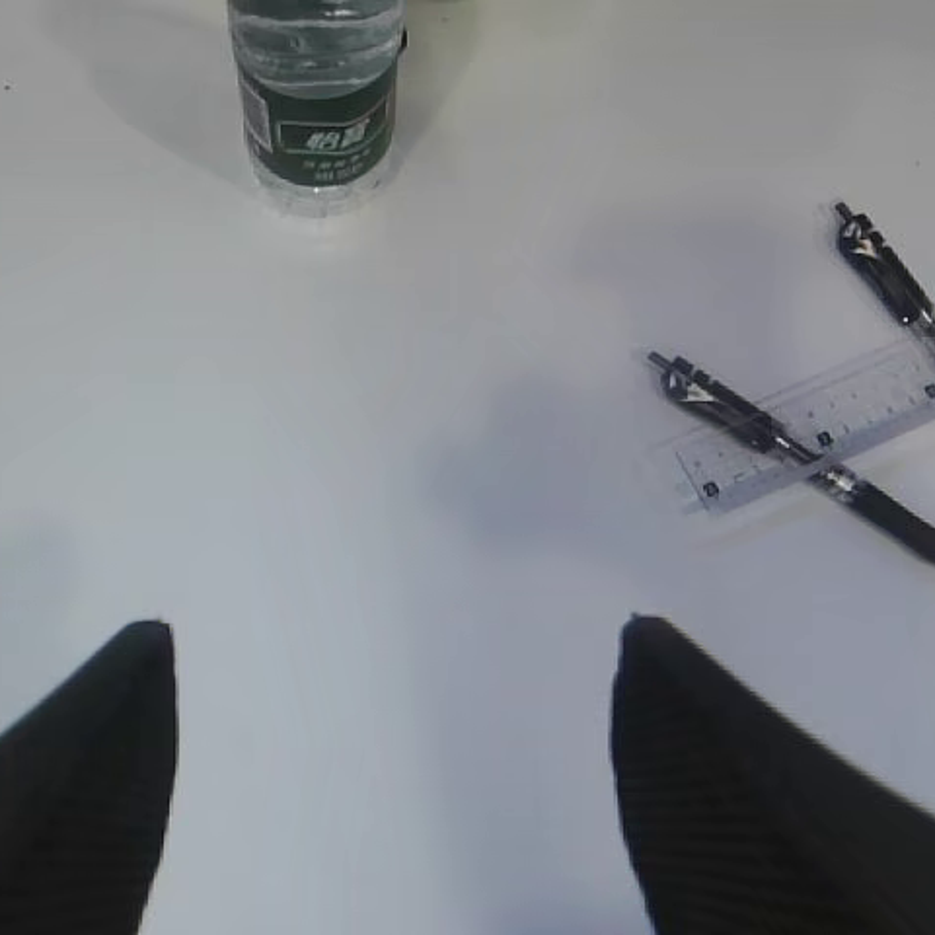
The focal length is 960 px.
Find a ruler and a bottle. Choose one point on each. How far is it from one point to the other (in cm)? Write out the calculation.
Ruler: at (885, 394), depth ≈ 38.9 cm
Bottle: at (318, 59), depth ≈ 31.5 cm
Offset across the image ≈ 24.8 cm
Depth offset = 38.9 − 31.5 = 7.4 cm
Straight-line distance = √(offset across the image² + depth offset²) = √(24.8² + 7.4²) = 25.9 cm
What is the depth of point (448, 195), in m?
0.410
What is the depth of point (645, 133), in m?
0.424
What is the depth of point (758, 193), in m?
0.417
